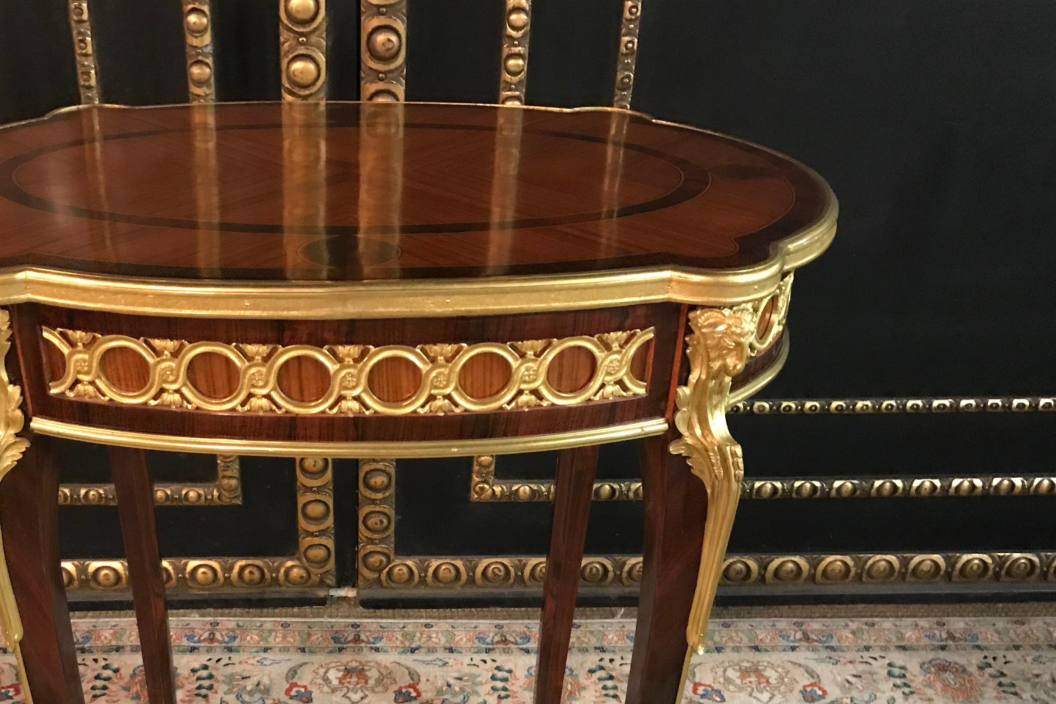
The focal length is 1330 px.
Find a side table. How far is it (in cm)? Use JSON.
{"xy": [347, 364], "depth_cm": 91.6}
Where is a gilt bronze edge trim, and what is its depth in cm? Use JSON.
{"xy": [347, 294], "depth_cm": 88.0}
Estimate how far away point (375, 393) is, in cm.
92.7
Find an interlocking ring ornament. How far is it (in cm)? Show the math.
Location: (350, 375)
Opposite edges: (63, 375), (641, 379)
Apparent size = √((641 − 63)² + (379 − 375)²) = 578 px
Actual size ≈ 40.3 cm
Distance from the camera = focal length × actual size / apparent size = 1330 × 40.3 / 578 = 92.7 cm
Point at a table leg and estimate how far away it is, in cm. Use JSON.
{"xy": [664, 629], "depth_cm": 104.8}
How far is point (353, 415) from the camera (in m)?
0.93
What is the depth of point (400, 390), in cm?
92.7
